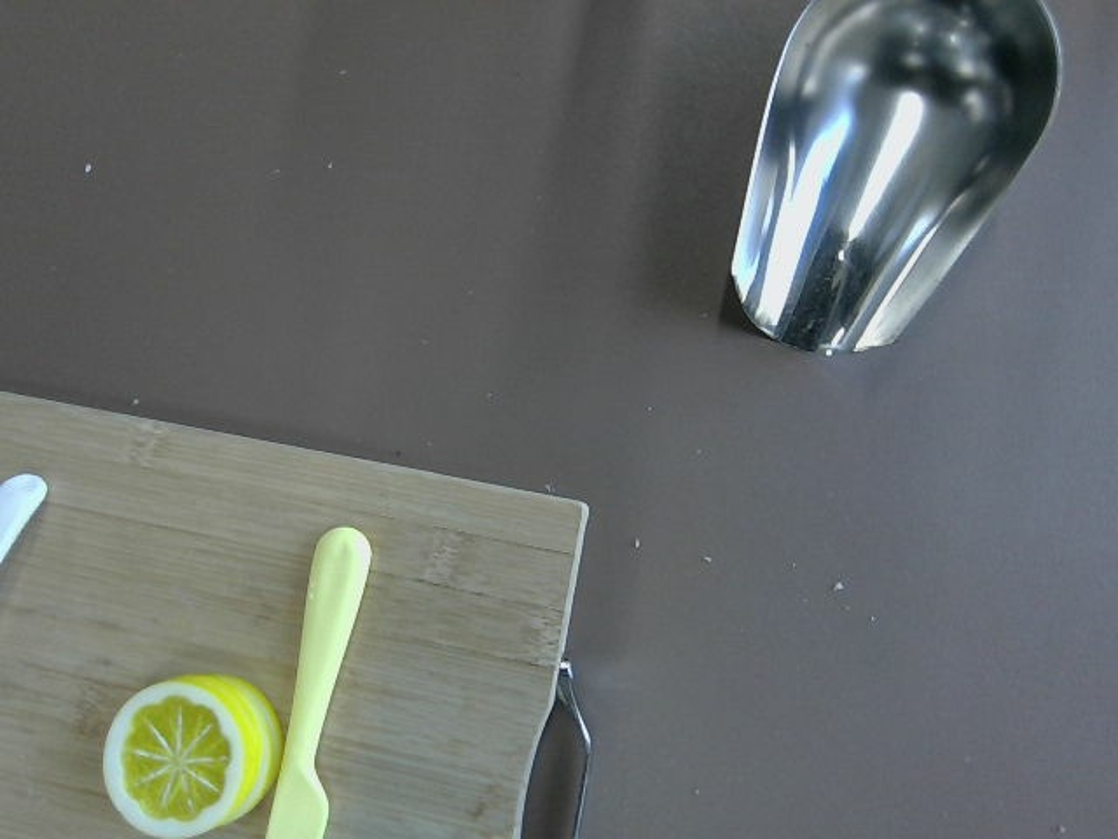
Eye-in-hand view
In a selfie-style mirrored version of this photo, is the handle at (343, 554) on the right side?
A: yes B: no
A

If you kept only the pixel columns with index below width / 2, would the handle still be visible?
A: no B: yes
B

